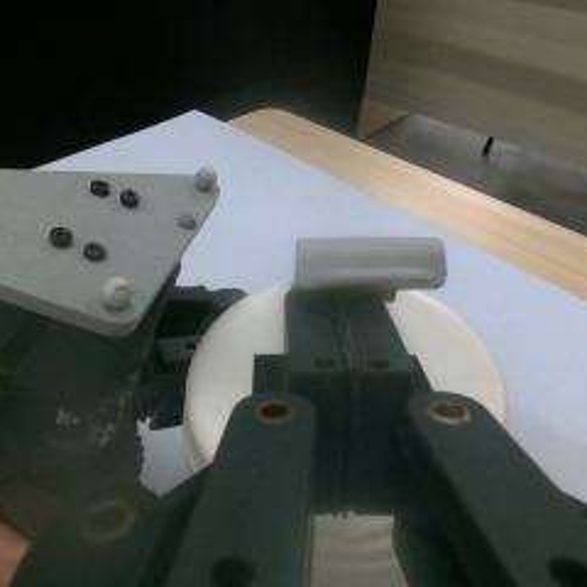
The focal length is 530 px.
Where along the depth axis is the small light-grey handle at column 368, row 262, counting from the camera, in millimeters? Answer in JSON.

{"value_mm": 102}

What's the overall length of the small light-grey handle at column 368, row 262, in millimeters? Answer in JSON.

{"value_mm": 28}

